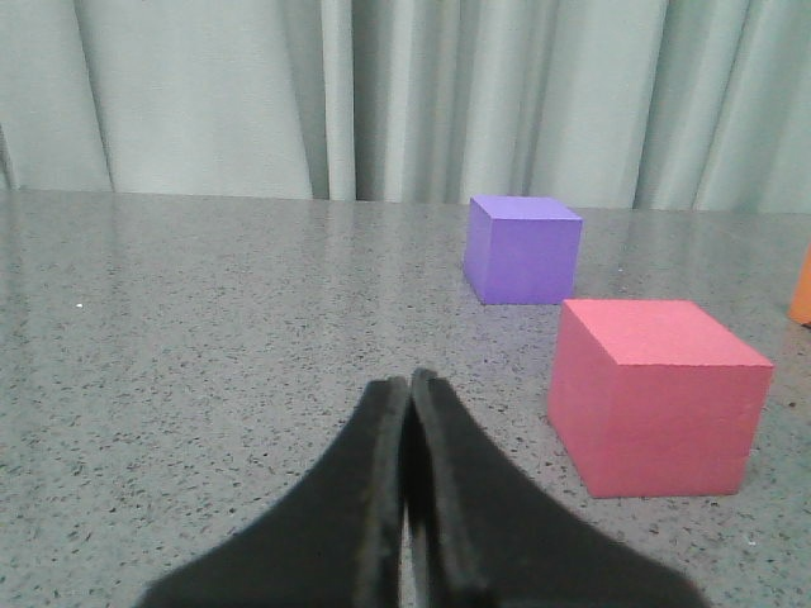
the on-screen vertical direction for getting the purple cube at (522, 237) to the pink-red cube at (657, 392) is down
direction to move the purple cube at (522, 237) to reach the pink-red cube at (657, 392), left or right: right
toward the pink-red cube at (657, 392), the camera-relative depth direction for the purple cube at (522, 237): closer
